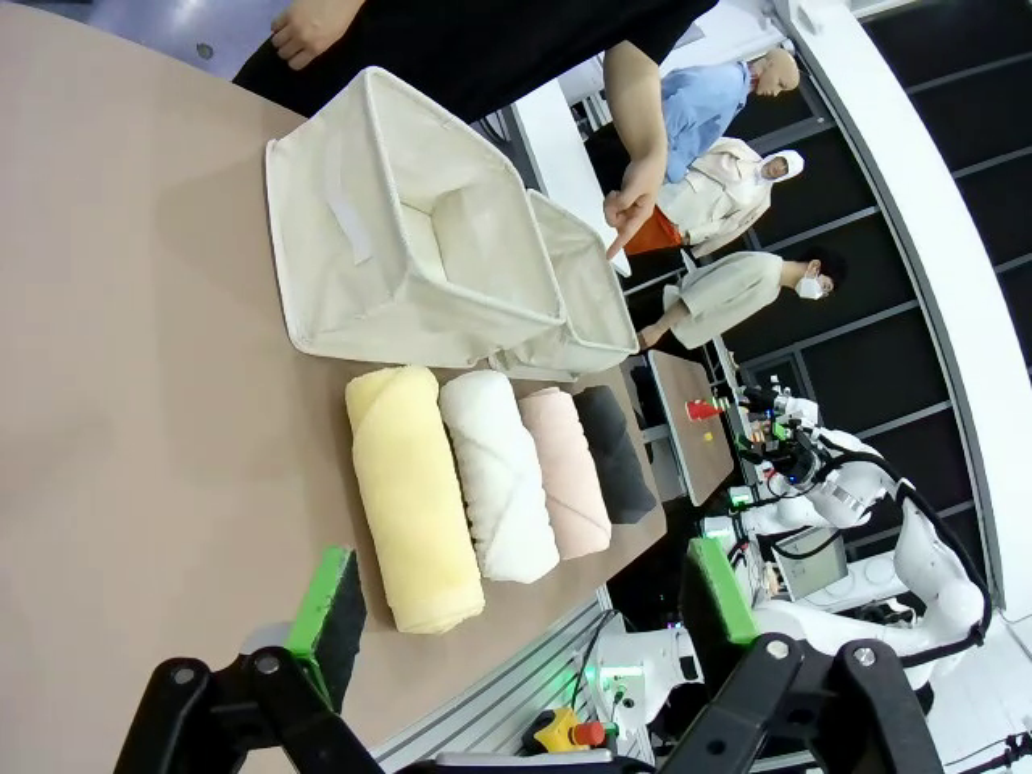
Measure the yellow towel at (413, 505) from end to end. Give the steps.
Actual size ≈ 21.2 cm
Edge pixels: (383, 369), (441, 632)
Apparent size = √((441 − 383)² + (632 − 369)²) = 269 px
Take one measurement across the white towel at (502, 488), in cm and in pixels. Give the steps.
Actual size ≈ 20.9 cm
Edge pixels: (474, 373), (526, 583)
Apparent size = √((526 − 474)² + (583 − 373)²) = 216 px
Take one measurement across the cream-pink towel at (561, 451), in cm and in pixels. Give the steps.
Actual size ≈ 20.6 cm
Edge pixels: (544, 391), (589, 552)
Apparent size = √((589 − 544)² + (552 − 391)²) = 167 px
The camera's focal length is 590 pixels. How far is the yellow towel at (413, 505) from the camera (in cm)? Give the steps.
Depth = focal length × actual size ÷ apparent size = 590 × 21.2 ÷ 269 = 46.5 cm
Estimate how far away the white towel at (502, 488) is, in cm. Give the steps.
Depth = focal length × actual size ÷ apparent size = 590 × 20.9 ÷ 216 = 57.1 cm
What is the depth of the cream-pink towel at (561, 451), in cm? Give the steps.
Depth = focal length × actual size ÷ apparent size = 590 × 20.6 ÷ 167 = 72.8 cm
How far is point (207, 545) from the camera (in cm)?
32.6
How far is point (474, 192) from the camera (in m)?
0.674
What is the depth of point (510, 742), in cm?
72.4
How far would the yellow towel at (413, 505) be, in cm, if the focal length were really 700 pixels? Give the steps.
Depth = focal length × actual size ÷ apparent size = 700 × 21.2 ÷ 269 = 55.2 cm
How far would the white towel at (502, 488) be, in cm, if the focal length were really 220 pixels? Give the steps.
Depth = focal length × actual size ÷ apparent size = 220 × 20.9 ÷ 216 = 21.3 cm
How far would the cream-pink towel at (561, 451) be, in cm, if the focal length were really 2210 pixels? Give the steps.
Depth = focal length × actual size ÷ apparent size = 2210 × 20.6 ÷ 167 = 272.6 cm
